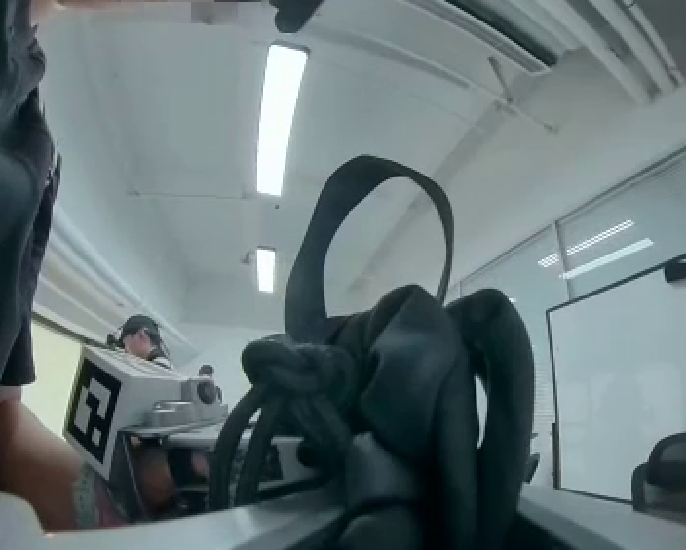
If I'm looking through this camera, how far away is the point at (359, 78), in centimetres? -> Approximately 212.7cm
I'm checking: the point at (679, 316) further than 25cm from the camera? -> Yes
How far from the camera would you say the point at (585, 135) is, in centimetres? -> Approximately 142.0cm
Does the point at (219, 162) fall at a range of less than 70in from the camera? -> No
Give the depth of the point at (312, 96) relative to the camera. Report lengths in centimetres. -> Approximately 231.0cm
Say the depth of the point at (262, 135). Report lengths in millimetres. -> Approximately 1904mm
